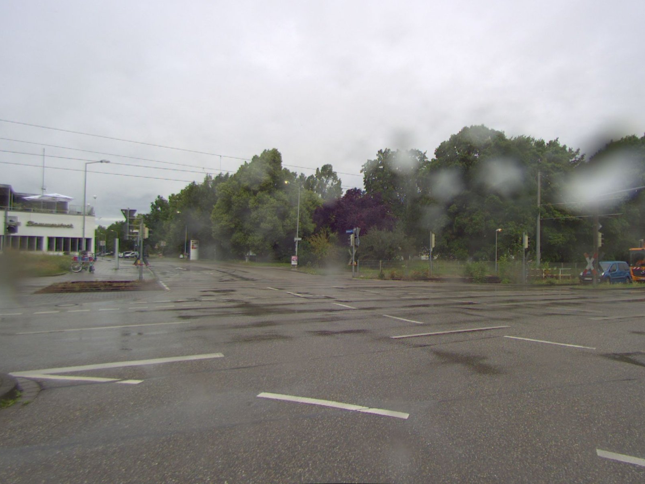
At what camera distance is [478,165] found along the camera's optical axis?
143ft

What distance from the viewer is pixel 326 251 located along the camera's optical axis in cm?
4213

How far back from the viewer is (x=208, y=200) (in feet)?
242

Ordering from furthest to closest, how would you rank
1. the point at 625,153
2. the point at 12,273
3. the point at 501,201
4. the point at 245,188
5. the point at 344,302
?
the point at 625,153
the point at 245,188
the point at 501,201
the point at 12,273
the point at 344,302

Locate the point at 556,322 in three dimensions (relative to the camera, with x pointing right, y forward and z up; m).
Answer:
(5.13, 8.38, -1.70)

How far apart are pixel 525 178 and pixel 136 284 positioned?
4254cm

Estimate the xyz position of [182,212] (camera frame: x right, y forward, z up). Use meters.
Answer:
(-24.74, 71.86, 5.05)

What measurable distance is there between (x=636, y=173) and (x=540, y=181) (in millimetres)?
19583

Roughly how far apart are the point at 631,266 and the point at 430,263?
15879mm

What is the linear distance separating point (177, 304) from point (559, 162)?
5058cm

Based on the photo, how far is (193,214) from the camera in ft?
231

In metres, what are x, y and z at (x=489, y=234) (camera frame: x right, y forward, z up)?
(19.41, 44.97, 0.78)

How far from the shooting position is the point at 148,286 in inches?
691

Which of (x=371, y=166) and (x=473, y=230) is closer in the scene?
(x=473, y=230)

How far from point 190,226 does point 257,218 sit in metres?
25.4

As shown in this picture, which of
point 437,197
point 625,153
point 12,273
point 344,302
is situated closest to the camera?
point 344,302

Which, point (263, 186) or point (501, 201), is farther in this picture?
point (263, 186)

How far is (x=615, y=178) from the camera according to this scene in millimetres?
52779

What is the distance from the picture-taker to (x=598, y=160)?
62.6 metres

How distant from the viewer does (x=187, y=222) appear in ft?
240

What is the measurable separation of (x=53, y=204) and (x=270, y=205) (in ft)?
79.5

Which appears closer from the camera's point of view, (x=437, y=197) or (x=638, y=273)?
(x=638, y=273)

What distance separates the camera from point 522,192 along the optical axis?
143ft
